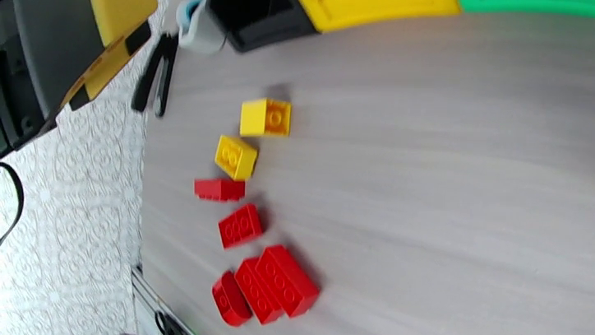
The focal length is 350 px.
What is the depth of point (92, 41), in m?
0.10
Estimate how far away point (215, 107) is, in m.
0.42
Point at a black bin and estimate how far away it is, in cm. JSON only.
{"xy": [254, 5], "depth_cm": 32.4}
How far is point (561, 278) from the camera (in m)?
0.17
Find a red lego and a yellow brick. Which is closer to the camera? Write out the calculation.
Red lego: at (279, 271), depth ≈ 30.8 cm
Yellow brick: at (236, 156), depth ≈ 34.9 cm
Compare the depths: 30.8 < 34.9
Answer: red lego
